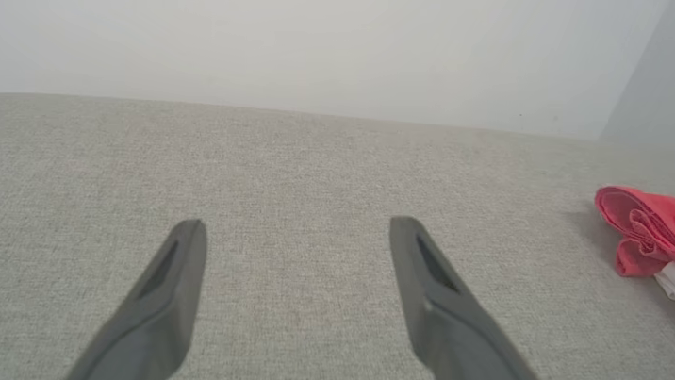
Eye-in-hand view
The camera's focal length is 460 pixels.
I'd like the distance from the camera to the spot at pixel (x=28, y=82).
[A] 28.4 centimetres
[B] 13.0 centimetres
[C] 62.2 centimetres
C
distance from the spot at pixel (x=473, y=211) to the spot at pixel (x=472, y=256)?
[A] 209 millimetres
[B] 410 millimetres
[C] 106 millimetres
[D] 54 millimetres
D
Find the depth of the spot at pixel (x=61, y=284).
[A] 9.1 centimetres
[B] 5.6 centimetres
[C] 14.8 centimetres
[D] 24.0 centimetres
D
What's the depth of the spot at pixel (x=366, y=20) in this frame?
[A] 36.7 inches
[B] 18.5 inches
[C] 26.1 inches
C
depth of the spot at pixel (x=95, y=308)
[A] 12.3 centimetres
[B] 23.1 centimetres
B
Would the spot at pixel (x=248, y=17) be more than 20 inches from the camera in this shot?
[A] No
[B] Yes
B
